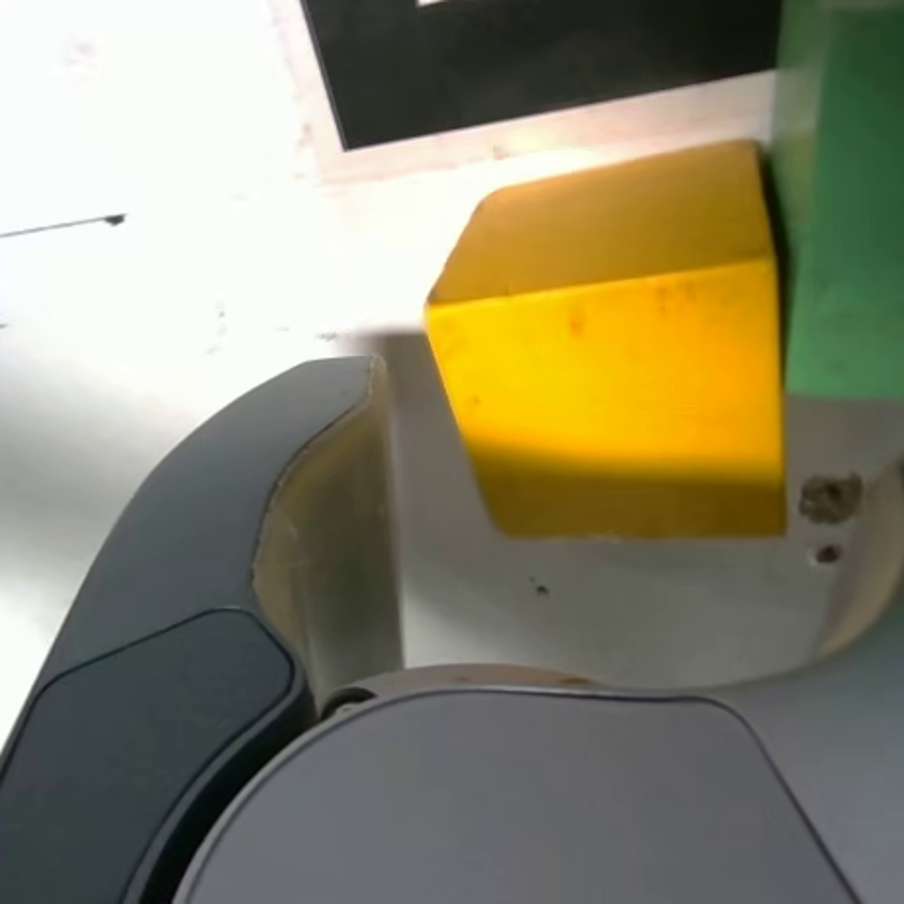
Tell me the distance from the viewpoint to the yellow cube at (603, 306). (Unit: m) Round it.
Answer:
0.09
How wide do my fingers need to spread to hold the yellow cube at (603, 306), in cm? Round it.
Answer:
4
